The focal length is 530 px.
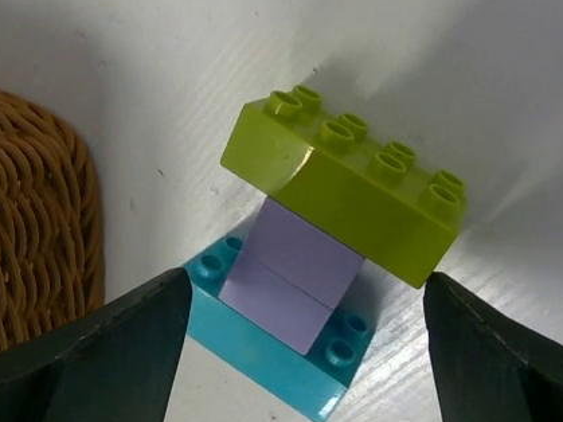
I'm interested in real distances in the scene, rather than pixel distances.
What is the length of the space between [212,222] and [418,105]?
8.3cm

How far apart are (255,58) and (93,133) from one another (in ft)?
0.235

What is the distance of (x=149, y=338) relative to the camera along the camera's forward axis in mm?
122

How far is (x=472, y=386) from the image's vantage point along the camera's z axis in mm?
98

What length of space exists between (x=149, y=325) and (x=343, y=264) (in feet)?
0.172

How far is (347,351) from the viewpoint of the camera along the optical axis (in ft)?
0.529

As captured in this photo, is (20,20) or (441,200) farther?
(20,20)

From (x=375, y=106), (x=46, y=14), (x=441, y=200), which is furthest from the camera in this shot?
(x=46, y=14)

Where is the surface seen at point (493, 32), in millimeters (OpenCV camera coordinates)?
(56, -47, 136)

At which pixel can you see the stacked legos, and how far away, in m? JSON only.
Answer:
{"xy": [333, 188], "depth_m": 0.134}

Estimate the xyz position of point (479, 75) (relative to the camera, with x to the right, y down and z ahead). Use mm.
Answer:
(54, -37, 140)

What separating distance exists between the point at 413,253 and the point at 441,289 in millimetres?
11

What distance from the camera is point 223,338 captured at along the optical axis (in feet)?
0.545

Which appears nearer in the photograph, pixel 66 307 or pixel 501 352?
pixel 501 352

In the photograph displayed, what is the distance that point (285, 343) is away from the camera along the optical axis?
15.8 centimetres

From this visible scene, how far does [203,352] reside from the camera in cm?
21.2

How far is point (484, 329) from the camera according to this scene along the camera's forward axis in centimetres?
9.6

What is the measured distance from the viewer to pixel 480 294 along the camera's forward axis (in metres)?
0.159
